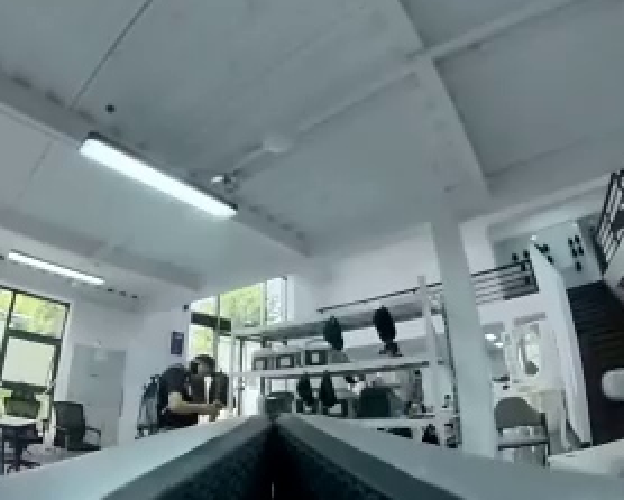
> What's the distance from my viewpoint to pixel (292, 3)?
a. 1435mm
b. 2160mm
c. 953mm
a
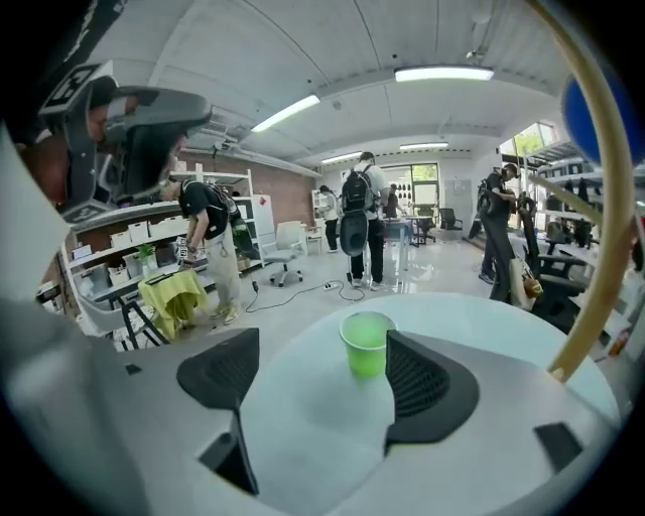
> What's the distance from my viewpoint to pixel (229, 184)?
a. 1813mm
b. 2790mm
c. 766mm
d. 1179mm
b
